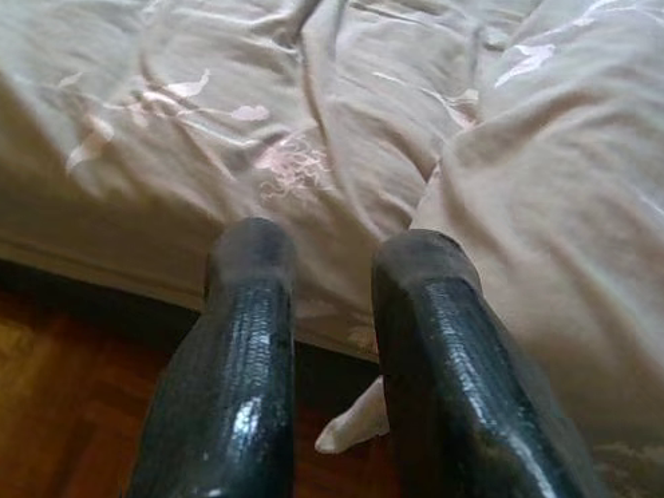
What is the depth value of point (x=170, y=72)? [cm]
42.7 cm
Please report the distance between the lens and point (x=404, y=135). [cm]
42.8 cm
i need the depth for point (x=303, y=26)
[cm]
47.3 cm
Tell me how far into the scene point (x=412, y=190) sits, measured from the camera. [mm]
412 mm
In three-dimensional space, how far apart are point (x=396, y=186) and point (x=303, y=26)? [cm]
18.1 cm
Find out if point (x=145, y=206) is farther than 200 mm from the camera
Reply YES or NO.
YES
